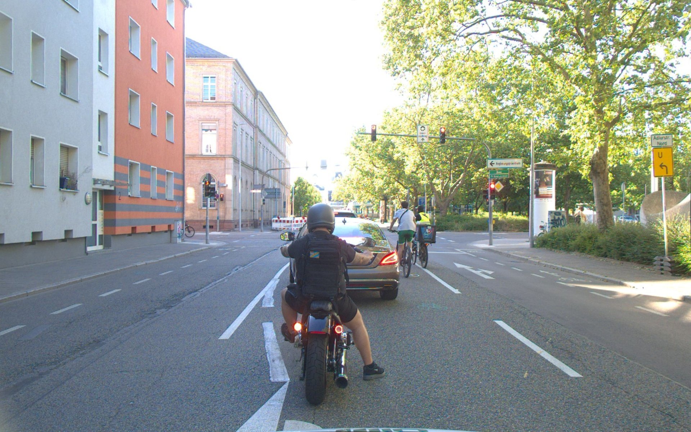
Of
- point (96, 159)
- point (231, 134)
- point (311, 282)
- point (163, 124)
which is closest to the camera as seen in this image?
point (311, 282)

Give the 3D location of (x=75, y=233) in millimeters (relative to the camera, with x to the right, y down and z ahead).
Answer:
(-8761, 622, 18464)

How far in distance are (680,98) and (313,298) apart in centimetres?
1990

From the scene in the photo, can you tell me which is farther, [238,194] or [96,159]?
[238,194]

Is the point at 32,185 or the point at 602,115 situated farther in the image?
the point at 602,115

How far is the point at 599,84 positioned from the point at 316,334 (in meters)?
16.2

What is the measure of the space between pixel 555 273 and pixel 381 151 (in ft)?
196

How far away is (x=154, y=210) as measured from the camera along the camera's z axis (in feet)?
86.3

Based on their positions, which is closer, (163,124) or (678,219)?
(678,219)

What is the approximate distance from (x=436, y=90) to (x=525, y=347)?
1811 cm

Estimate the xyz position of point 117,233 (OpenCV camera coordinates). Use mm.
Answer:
(-8818, 773, 21960)

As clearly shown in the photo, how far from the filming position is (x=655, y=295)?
1194 cm

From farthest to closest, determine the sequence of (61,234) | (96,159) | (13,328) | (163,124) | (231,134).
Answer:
(231,134) → (163,124) → (96,159) → (61,234) → (13,328)

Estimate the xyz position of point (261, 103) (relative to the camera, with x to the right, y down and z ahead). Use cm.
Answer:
(-979, -1142, 6366)

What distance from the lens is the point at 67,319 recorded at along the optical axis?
8.92 meters

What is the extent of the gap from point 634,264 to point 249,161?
4457 centimetres

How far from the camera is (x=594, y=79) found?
18.3m

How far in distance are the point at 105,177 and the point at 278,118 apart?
56.3 meters

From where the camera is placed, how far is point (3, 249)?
14780mm

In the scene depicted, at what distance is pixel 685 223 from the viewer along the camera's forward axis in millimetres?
15552

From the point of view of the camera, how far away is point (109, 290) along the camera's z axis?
12171 mm

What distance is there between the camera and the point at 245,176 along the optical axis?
55.2 meters

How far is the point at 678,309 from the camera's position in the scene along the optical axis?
10145 millimetres
